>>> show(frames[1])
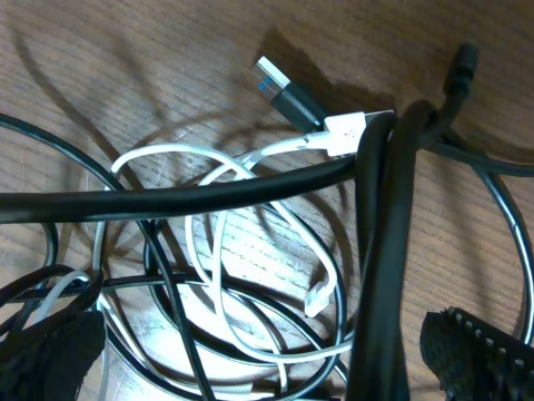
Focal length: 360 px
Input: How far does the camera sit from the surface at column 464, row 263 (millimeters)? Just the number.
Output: 151
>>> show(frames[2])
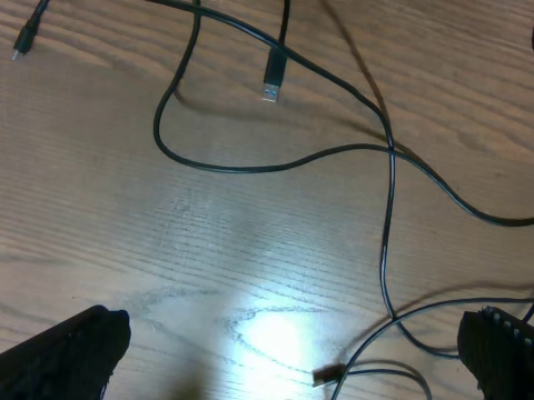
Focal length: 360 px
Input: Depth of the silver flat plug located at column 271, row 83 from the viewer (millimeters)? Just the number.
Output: 301
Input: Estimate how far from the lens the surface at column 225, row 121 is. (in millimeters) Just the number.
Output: 313
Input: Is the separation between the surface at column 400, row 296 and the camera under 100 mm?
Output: No.
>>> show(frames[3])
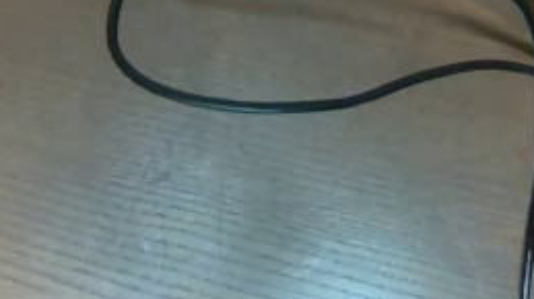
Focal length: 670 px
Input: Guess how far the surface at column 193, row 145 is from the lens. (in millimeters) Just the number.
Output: 332
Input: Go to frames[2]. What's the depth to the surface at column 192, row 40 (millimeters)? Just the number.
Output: 298
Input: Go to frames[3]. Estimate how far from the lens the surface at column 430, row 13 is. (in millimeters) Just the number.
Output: 306
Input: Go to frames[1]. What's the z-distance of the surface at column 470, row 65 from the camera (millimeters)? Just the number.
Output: 124
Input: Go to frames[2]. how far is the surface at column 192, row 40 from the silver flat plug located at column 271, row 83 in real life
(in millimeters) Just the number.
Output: 73
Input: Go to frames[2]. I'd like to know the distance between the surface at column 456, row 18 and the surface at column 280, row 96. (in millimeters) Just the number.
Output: 158
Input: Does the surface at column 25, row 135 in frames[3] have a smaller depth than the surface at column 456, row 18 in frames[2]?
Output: No.
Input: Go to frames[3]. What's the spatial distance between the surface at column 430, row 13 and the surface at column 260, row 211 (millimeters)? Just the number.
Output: 126
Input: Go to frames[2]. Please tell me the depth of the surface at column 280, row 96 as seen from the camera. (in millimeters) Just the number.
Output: 306
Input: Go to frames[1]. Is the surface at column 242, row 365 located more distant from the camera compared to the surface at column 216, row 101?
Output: Yes.
